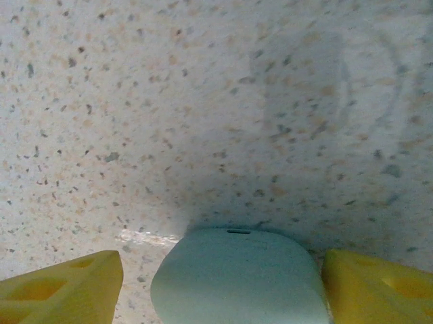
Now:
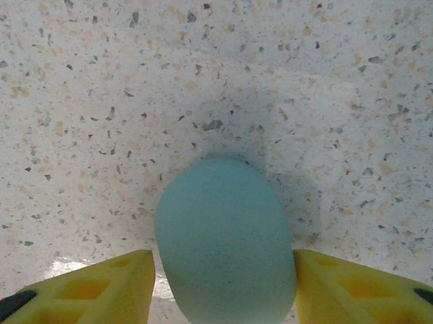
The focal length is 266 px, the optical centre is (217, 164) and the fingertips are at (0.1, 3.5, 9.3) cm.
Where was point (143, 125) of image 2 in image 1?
[61, 160]
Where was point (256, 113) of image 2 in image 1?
[144, 144]
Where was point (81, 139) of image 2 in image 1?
[22, 173]
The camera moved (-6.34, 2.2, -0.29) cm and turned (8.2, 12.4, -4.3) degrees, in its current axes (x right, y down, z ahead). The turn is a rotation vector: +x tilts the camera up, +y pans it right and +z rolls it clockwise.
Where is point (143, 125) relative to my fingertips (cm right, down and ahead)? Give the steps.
In image 1: (61, 160)
Lens distortion: small
With the camera's turn undone = (61, 160) rotated by (-8.2, -12.4, 4.3) degrees = (-31, 185)
Shift in x = -31 − 143 = -174 px
Pixels from centre = -31 − 217 = -248 px
Depth = (focal length × move right − pixels from centre × move ahead) / shift = (266 × (-6.34) − (-248) × (-0.29)) / (-174) = (-1686.44 − 71.92) / (-174) = -1758.36 / (-174) = 10.1 cm
Right of the camera = (x − centre x) × depth / focal length = (143 − 217) × 10.1 / 266 = -2.8 cm
Down from the camera = (y − centre y) × depth / focal length = (125 − 164) × 10.1 / 266 = -1.5 cm
Offset = (right, down, depth) − fingertips = (-2.8, -1.5, 10.1) − (0.1, 3.5, 9.3) = (-2.9, -5.0, 0.8) cm
Would closing now pinch that exact spot? no
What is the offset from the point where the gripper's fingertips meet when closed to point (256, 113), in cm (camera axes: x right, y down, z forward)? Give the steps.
In image 1: (144, 144)
Lens distortion: small
With the camera's turn undone = (144, 144) rotated by (-8.2, -12.4, 4.3) degrees = (78, 174)
Shift in x = 78 − 256 = -178 px
Pixels from centre = 78 − 217 = -139 px
Depth = (focal length × move right − pixels from centre × move ahead) / shift = (266 × (-6.34) − (-139) × (-0.29)) / (-178) = (-1686.44 − 40.31) / (-178) = -1726.75 / (-178) = 9.7 cm
Right of the camera = (x − centre x) × depth / focal length = (256 − 217) × 9.7 / 266 = 1.4 cm
Down from the camera = (y − centre y) × depth / focal length = (113 − 164) × 9.7 / 266 = -1.9 cm
Offset = (right, down, depth) − fingertips = (1.4, -1.9, 9.7) − (0.1, 3.5, 9.3) = (1.3, -5.4, 0.4) cm
Would closing now pinch that exact spot? no
